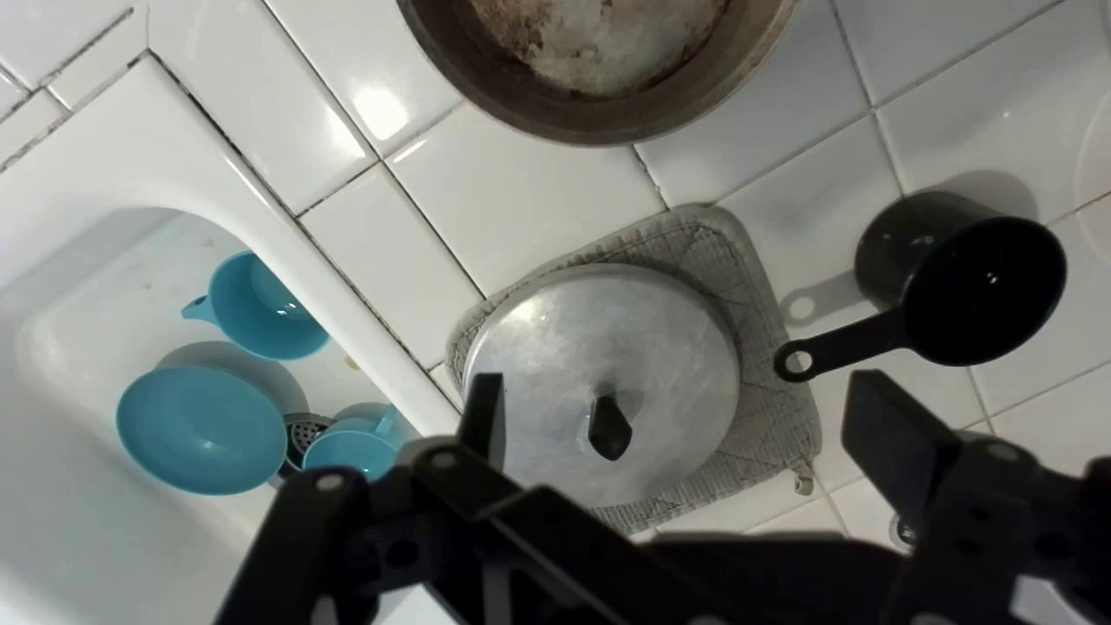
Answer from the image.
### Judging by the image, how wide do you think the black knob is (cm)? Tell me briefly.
Around 2.2 cm, I'd say.

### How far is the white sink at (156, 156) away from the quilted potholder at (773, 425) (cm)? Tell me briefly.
Around 36.6 cm, point to point.

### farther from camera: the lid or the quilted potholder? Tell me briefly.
That's the quilted potholder.

